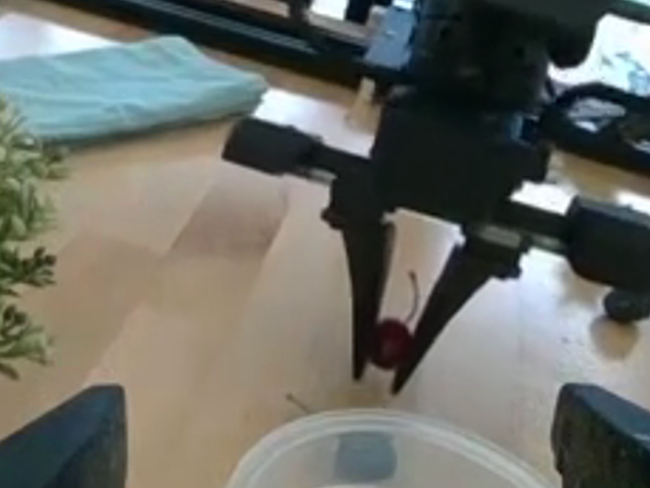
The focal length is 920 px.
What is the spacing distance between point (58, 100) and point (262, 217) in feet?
0.50

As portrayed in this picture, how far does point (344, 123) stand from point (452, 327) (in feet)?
0.79

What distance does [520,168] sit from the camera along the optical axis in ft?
1.20

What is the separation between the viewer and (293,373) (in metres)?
0.42

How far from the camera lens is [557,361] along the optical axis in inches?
19.07

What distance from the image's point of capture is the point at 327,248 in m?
0.53

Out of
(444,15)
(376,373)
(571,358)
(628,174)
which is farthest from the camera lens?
(628,174)

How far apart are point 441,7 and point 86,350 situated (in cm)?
21.0

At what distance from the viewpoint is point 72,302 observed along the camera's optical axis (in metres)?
0.42

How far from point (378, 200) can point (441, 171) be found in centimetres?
2.9

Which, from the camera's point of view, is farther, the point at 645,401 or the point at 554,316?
the point at 554,316

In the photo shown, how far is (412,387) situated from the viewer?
0.43m

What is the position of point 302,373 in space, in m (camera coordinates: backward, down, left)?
(-0.422, 0.059, 0.011)

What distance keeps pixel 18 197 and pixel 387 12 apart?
0.67m

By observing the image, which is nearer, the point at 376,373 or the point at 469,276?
the point at 469,276

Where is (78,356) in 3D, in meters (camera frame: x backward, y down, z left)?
(-0.390, 0.049, 0.108)

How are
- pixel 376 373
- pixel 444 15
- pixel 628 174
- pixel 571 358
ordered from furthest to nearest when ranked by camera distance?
pixel 628 174 > pixel 571 358 > pixel 376 373 > pixel 444 15

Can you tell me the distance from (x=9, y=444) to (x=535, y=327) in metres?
0.45

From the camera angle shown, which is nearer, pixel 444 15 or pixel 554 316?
pixel 444 15

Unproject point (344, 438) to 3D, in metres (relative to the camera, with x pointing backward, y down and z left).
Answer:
(-0.276, 0.058, -0.005)

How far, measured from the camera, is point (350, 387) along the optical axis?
0.42 meters

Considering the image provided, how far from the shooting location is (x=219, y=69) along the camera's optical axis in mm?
664

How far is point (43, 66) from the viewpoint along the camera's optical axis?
607 millimetres
